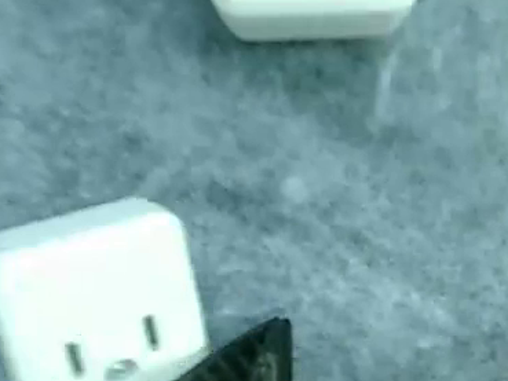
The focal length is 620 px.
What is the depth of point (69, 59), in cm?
11.7
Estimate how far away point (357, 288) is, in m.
0.13
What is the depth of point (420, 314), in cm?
12.8
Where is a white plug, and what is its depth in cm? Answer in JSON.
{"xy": [90, 288], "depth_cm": 10.5}
